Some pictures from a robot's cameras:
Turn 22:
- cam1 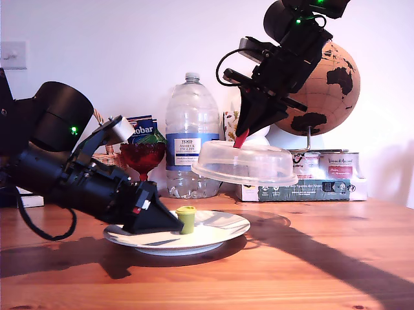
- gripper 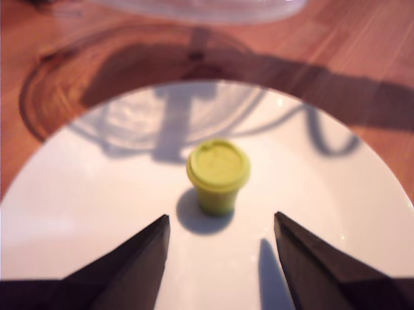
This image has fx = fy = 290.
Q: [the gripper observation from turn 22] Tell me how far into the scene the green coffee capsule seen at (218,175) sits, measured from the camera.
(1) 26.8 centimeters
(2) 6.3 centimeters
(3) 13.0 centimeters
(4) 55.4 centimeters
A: 3
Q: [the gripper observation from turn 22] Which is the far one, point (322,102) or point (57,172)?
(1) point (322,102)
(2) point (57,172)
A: 1
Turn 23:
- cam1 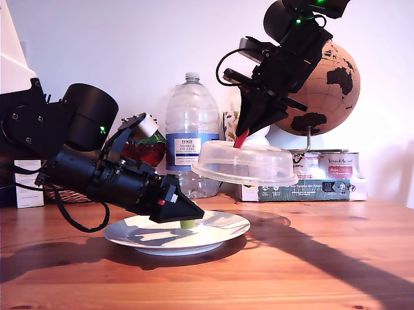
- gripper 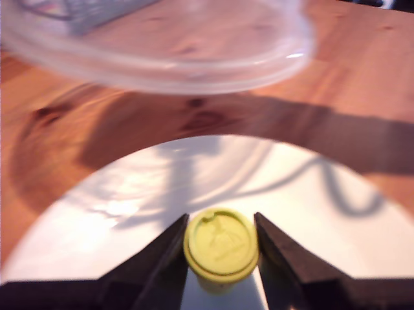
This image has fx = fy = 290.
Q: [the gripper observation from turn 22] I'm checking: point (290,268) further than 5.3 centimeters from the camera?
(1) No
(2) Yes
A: 2
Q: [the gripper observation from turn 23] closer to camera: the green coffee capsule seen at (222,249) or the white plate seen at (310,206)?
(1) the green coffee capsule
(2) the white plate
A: 1
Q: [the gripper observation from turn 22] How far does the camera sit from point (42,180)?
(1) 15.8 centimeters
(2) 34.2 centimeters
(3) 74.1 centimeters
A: 1
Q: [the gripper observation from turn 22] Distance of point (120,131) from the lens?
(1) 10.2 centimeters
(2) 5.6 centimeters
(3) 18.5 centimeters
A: 3
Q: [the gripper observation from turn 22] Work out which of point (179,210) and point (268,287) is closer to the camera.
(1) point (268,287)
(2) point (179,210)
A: 1
